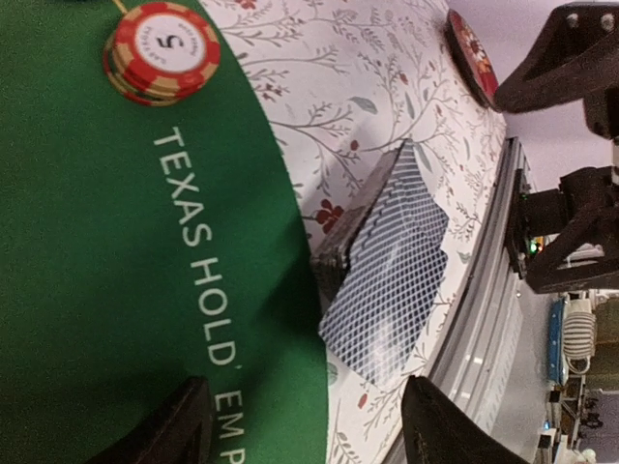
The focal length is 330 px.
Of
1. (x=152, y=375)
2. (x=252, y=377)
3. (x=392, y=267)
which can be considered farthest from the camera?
(x=392, y=267)

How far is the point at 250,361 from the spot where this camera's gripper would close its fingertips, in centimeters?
2.9

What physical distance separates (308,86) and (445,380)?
0.216 metres

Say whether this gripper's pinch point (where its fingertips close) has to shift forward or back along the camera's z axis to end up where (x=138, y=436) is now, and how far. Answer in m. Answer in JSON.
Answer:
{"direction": "back", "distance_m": 0.036}

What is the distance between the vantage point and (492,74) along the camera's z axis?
1.363ft

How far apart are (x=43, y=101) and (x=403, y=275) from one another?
15.8 cm

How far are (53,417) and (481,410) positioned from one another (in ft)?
1.043

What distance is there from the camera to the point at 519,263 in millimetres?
346

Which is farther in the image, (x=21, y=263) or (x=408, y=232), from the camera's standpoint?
(x=408, y=232)

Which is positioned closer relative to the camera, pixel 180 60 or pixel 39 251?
pixel 39 251

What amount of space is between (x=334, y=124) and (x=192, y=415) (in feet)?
0.487

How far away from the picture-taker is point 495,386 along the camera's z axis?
27.3cm

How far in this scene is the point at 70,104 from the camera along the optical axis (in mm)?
84

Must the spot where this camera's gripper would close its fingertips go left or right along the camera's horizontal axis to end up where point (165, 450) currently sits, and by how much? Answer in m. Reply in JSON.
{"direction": "left", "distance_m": 0.033}

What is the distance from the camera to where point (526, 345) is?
36.8 cm

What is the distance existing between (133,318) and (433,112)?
26.9 cm

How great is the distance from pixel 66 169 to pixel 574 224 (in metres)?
0.242

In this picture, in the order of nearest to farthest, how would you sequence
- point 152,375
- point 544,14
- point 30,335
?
point 30,335 < point 152,375 < point 544,14

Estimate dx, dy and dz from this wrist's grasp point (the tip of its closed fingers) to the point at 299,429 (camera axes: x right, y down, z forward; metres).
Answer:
(-0.004, 0.034, 0.028)

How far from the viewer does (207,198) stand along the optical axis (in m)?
0.114

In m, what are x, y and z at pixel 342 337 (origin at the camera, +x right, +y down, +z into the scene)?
(0.013, 0.041, 0.119)

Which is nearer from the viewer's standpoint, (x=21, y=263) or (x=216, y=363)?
(x=21, y=263)

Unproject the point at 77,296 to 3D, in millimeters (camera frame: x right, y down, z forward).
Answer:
(-68, 20, 80)

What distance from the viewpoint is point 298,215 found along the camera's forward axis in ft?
0.459

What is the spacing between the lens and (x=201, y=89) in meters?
0.118

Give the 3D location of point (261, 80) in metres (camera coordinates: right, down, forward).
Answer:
(-0.021, -0.068, 0.142)

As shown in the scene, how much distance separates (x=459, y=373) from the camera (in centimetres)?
22.4
